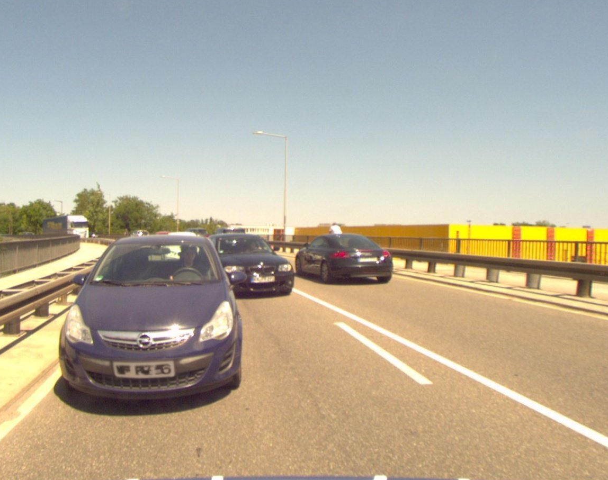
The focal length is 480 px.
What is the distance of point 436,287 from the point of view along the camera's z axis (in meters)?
13.4

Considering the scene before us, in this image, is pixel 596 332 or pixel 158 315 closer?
pixel 158 315

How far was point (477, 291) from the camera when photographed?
12.0m

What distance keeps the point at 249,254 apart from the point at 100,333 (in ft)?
29.1

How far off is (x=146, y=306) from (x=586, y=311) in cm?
819

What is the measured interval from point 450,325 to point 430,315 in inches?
32.4

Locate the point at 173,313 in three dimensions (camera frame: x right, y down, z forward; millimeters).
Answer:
(-1201, 669, 4252)

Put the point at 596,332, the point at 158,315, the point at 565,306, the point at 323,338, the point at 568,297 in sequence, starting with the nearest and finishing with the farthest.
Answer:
the point at 158,315 → the point at 323,338 → the point at 596,332 → the point at 565,306 → the point at 568,297

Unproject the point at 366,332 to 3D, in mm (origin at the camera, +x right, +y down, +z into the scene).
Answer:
(894, 1443, 7793)

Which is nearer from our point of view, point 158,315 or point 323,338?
point 158,315

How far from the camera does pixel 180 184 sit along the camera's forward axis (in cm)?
6289

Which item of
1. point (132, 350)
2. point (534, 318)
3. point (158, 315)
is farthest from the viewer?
point (534, 318)

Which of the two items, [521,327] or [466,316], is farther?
[466,316]

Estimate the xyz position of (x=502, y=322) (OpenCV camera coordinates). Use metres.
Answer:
(3.22, 1.39, 8.86)

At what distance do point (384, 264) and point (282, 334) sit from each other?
524 cm

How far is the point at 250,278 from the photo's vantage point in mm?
10459

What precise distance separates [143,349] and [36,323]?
446cm

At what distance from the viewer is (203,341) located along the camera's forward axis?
3960 mm

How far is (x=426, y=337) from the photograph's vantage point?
7.55 m

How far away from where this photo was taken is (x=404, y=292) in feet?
40.5

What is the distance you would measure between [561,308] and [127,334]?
8.48 meters

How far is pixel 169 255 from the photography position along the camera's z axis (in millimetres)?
5375

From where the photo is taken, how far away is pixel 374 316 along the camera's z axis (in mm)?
9226
